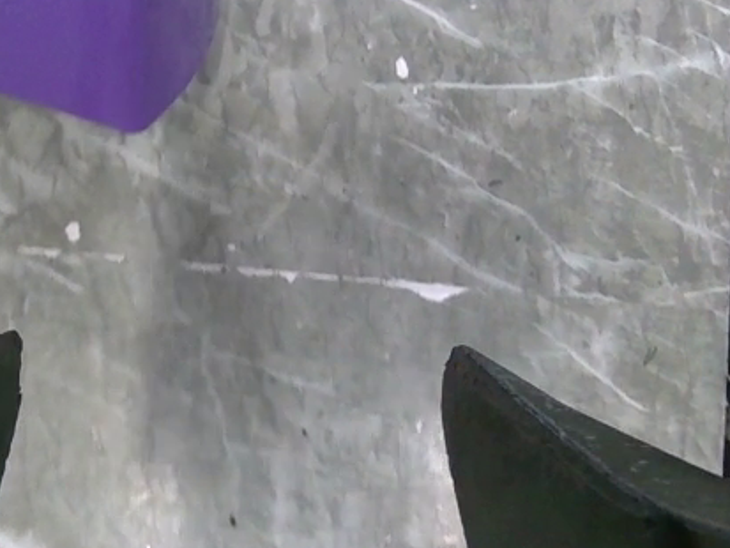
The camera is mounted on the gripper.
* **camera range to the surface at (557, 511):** 98mm.
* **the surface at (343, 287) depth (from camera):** 293mm.
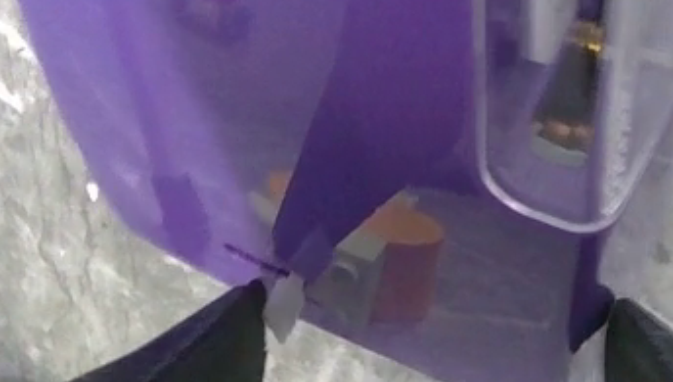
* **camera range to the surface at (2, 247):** 251mm.
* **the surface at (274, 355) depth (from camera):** 224mm.
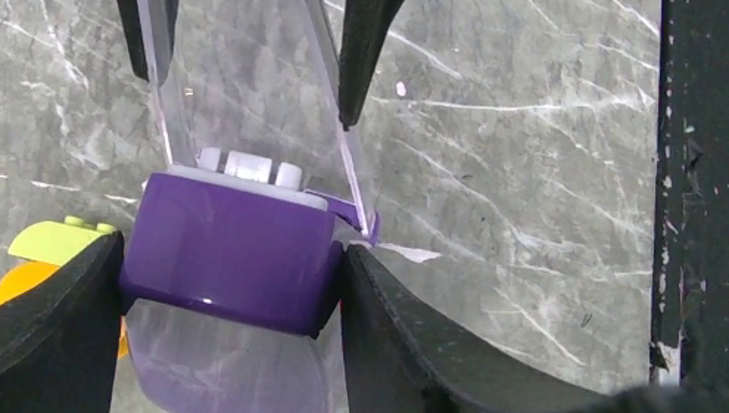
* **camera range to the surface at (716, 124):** 356mm.
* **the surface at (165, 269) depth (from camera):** 115mm.
